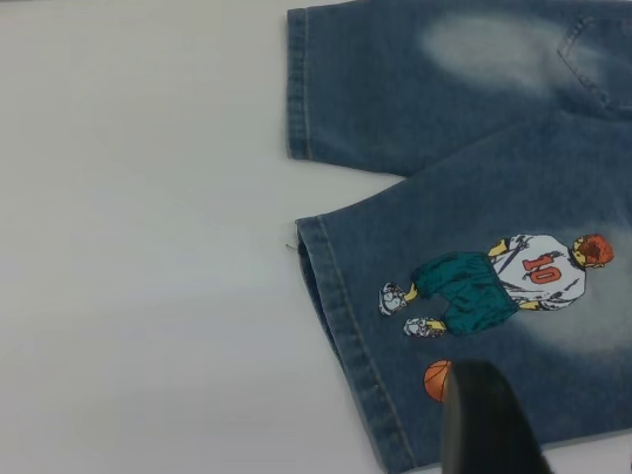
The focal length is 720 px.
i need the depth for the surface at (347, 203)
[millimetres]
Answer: Approximately 546 millimetres.
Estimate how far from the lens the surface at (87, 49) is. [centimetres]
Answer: Its depth is about 63.6 centimetres.
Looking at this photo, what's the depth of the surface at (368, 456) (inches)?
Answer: Its depth is about 16.9 inches.
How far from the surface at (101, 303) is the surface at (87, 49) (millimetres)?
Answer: The distance is about 264 millimetres.
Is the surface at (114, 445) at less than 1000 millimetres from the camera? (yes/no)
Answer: Yes
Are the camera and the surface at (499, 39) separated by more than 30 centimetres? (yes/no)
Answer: Yes
